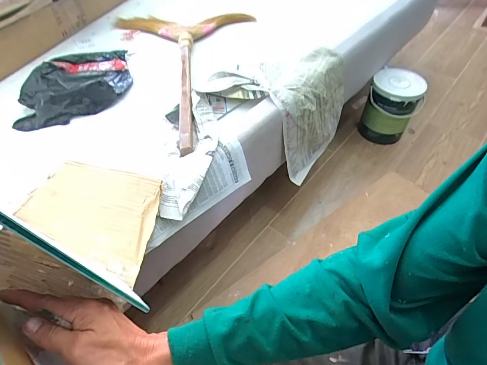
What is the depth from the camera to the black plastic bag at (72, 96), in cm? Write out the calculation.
Opposite edges: (17, 100), (131, 75)
Real span parallel to the image plane: about 28.7 cm
Span in the image = sqrt((131 - 17)^2 + (100 - 75)^2) = 117 px
Focal length: about 310 px
Depth = focal length * real span / span in the image = 310 * 28.7 / 117 = 76.0 cm
